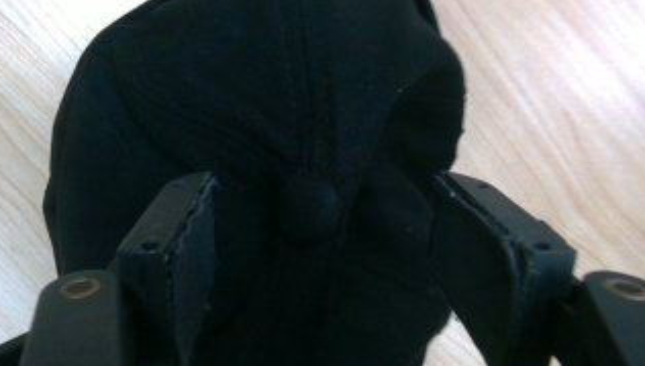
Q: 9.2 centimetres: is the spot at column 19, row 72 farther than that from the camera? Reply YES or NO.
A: YES
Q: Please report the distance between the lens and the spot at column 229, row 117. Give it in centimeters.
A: 10.3 centimetres
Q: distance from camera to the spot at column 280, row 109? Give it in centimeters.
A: 12.1 centimetres
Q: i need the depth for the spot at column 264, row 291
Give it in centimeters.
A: 11.0 centimetres
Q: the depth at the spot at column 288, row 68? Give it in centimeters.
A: 12.0 centimetres
